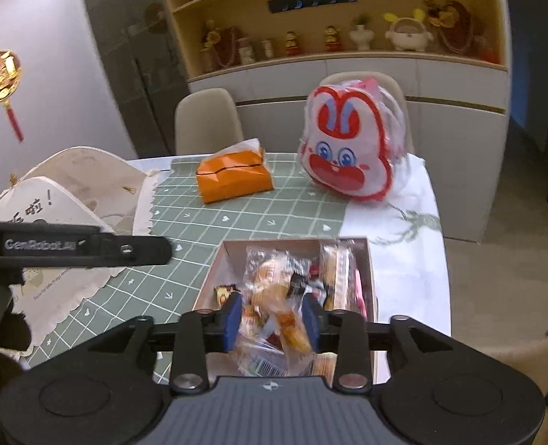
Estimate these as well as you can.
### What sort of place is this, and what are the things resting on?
It looks like a room in a home, with the things resting on a table that has a grid-patterned, blue-green surface.

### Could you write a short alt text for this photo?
A black gripper reaches over an open box of wrapped items on a table, with a cartoon-face bag and an orange packet behind it.

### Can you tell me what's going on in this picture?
A dark two-fingered gripper is held over an open box filled with packaged items on a table, with chairs and a white cabinet topped with ornaments in the background.

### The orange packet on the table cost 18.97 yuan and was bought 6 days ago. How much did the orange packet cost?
The orange packet cost 18.97 yuan.

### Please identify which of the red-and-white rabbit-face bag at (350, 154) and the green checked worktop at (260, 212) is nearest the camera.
red-and-white rabbit-face bag

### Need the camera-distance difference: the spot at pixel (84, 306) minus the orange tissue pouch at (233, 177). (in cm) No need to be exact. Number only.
-15

